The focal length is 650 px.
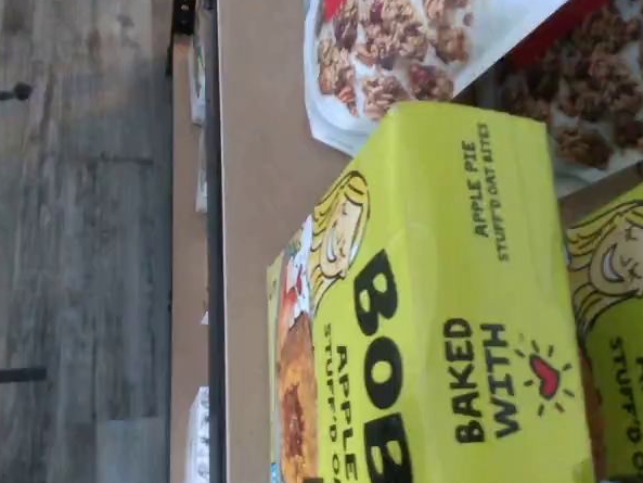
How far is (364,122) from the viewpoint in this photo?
1.042 ft

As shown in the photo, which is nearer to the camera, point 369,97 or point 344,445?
point 344,445

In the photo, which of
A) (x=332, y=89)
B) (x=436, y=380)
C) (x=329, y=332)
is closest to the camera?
(x=436, y=380)

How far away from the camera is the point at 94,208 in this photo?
1062mm

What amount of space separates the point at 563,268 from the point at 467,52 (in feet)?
0.381

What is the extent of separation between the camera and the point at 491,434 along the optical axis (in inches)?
5.90

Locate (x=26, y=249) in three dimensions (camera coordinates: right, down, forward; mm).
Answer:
(-452, 12, 1011)

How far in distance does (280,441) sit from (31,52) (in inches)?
42.64

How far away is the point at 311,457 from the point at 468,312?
9.0cm

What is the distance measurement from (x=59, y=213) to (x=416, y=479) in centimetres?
100.1

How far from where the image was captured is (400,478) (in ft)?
0.513

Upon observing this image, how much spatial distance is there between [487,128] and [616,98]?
149mm

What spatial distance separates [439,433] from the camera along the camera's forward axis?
0.485 ft

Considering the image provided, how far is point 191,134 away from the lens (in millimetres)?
1069

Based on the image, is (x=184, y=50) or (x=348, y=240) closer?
(x=348, y=240)

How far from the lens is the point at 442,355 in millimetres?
155

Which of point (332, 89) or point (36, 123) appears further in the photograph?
point (36, 123)

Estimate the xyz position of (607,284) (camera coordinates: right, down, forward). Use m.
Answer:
(0.108, 0.016, 0.247)

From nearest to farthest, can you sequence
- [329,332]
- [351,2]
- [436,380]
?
1. [436,380]
2. [329,332]
3. [351,2]

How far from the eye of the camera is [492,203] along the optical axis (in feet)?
0.572

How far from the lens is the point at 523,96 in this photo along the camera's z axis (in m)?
0.343

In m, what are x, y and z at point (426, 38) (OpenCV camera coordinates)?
(0.042, -0.082, 0.265)
